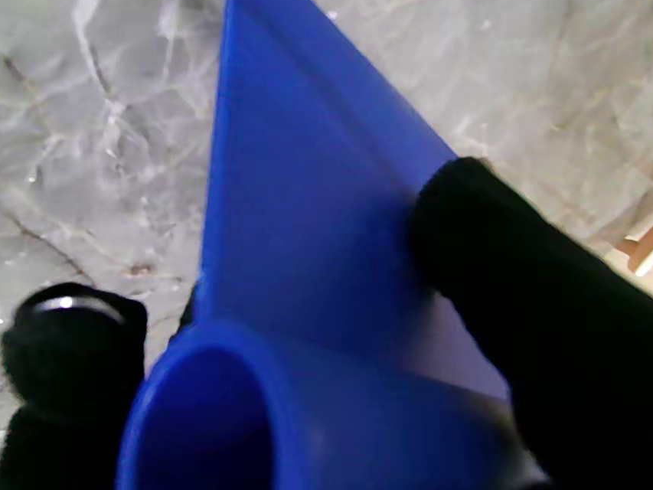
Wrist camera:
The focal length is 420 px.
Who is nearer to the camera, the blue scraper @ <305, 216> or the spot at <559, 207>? blue scraper @ <305, 216>
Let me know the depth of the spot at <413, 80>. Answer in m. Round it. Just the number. 0.13
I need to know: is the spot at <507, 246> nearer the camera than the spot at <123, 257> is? Yes
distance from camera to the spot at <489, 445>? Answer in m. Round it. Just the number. 0.06
